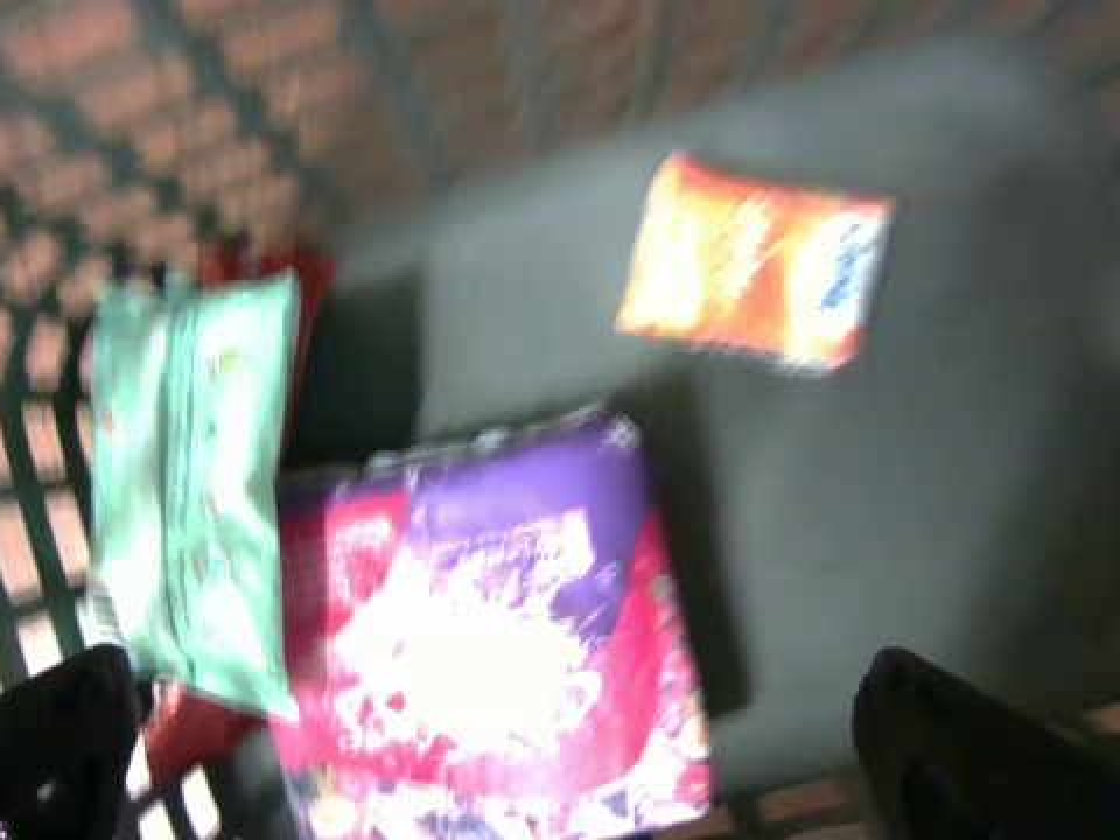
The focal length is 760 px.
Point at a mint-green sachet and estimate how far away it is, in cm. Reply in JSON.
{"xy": [192, 348], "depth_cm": 23.6}
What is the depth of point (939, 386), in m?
0.259
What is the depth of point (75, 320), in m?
0.256
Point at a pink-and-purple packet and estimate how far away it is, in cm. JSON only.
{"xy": [493, 677], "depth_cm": 22.2}
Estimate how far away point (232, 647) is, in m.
0.226
